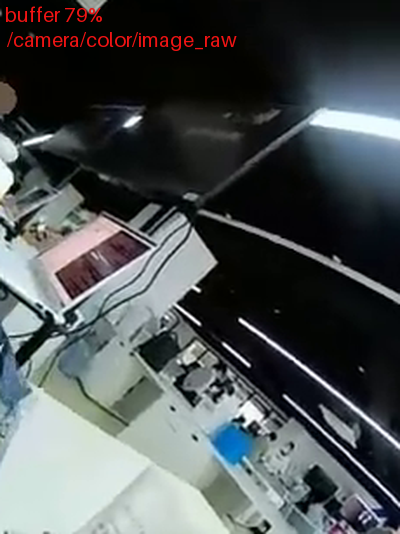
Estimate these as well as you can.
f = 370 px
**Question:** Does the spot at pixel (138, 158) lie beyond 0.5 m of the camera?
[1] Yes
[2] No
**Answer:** [1]

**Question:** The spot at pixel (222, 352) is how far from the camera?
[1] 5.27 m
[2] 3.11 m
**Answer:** [1]

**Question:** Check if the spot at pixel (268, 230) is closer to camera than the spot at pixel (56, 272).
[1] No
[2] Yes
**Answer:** [1]

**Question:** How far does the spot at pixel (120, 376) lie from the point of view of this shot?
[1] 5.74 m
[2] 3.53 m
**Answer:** [2]

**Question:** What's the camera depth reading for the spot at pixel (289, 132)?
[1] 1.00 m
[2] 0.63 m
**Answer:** [2]

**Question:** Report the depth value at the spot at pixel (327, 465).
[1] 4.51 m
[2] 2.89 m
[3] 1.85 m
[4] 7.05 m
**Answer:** [1]

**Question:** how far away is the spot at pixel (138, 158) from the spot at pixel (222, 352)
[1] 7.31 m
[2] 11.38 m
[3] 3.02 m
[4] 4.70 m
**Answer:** [4]

